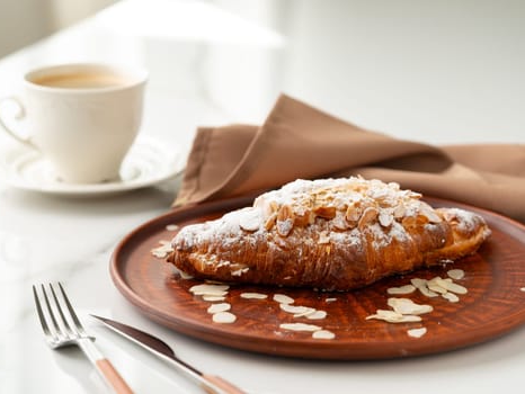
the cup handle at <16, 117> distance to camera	108.2 cm
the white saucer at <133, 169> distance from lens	111.4 cm
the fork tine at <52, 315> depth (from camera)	84.2 cm
